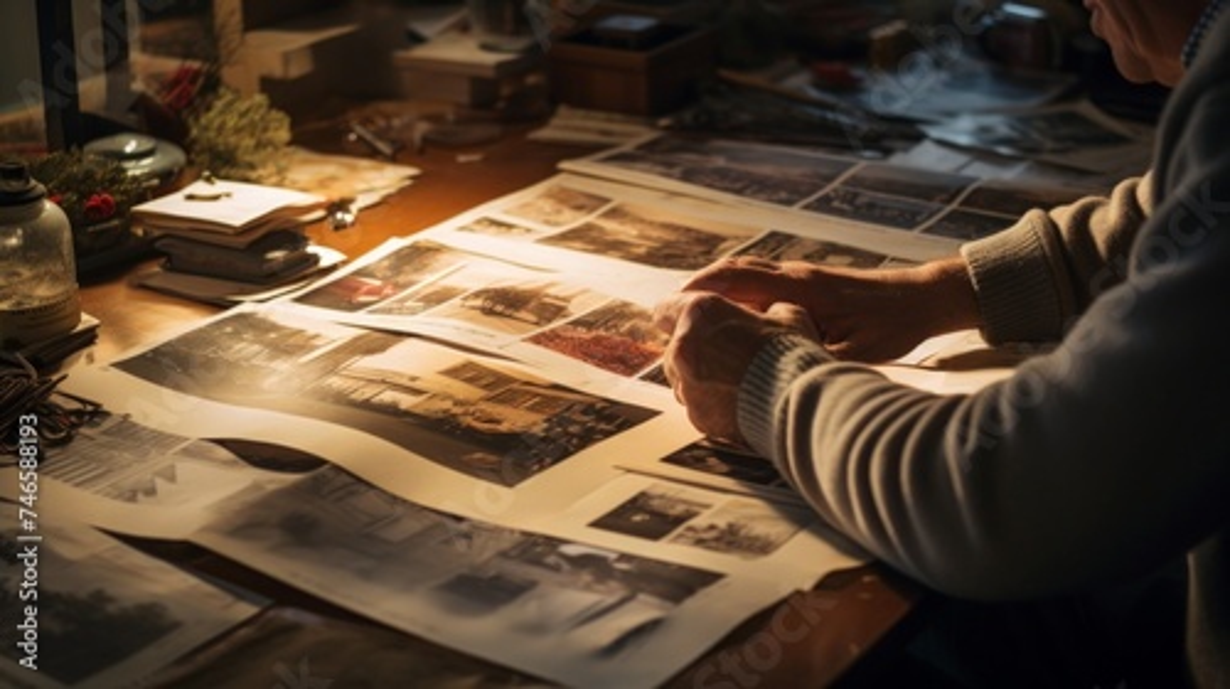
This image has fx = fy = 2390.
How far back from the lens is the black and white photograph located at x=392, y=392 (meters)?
Roughly 1.68 m from the viewpoint.

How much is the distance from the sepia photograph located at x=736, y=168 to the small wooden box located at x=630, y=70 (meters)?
Looks like 0.23 m.

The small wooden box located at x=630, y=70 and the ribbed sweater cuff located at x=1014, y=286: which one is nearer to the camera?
The ribbed sweater cuff is closer.

